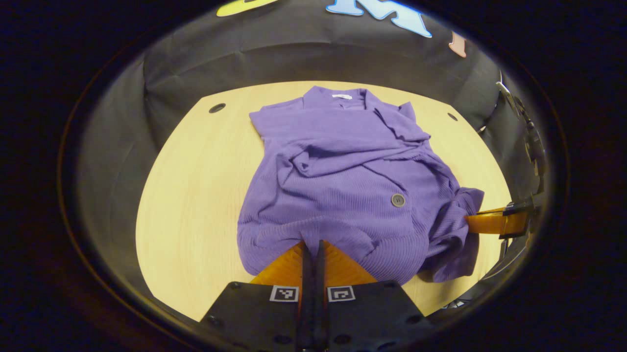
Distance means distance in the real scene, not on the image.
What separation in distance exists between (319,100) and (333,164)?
24.2 cm

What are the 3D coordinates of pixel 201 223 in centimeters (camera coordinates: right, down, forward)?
(-18.1, 8.1, 19.4)

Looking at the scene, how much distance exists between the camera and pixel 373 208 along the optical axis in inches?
8.08

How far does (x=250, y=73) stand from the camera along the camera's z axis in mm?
419

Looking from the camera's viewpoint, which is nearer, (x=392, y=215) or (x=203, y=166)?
(x=392, y=215)

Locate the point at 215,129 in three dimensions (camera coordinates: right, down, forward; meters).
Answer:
(-0.248, -0.143, 0.323)

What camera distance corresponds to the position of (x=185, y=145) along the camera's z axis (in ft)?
0.973

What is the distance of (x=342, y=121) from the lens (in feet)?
0.987

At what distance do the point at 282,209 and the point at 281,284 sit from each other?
0.133 metres

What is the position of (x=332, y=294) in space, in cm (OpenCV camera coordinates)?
(1.0, 6.9, 6.1)

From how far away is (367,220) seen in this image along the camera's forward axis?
0.196 meters

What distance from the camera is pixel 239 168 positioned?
0.833ft

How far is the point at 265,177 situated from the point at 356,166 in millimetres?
142

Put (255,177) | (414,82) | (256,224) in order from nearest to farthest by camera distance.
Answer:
(256,224) → (255,177) → (414,82)

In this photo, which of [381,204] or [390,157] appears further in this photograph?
[390,157]

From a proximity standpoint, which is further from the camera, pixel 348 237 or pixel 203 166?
pixel 203 166

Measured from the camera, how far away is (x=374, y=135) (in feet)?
0.914

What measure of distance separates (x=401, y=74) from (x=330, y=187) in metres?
0.650

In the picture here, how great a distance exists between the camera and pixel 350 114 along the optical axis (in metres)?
0.320

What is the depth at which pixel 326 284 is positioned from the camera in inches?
3.01

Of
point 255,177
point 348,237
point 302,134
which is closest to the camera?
point 348,237

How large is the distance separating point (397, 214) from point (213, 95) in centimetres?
74.6

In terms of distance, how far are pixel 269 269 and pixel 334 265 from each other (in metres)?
0.049
